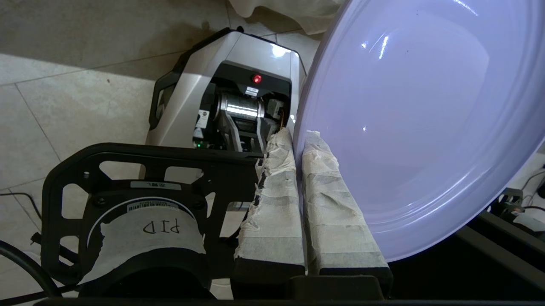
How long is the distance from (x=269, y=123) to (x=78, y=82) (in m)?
0.64

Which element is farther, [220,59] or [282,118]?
[282,118]

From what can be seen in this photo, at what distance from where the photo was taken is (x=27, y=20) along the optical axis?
30.96 inches

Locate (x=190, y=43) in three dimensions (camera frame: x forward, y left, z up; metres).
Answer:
(0.980, 0.295, 0.405)

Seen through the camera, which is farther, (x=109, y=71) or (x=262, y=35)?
(x=262, y=35)

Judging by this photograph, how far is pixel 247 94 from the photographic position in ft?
2.94

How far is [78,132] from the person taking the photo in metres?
0.96

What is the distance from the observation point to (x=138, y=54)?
92.8cm

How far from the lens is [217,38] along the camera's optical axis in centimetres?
79.8

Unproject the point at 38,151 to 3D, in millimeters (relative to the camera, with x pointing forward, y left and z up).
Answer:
(934, 799, 20)

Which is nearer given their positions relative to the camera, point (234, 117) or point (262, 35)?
point (234, 117)

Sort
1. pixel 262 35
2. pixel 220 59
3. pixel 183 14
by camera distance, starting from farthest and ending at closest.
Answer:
pixel 262 35 > pixel 183 14 > pixel 220 59

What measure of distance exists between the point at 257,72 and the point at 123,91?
19.01 inches

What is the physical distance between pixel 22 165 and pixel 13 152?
0.174 ft

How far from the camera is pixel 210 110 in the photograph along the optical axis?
0.91 metres

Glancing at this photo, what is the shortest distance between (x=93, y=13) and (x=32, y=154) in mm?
518

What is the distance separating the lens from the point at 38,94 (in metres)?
0.87

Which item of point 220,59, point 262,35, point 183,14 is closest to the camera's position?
point 220,59

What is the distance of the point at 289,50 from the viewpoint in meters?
0.89

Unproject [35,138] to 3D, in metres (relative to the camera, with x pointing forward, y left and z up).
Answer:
(0.914, 0.792, 0.063)

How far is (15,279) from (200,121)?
1.02 m

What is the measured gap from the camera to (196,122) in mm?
874

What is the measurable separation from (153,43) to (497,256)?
40.79 inches
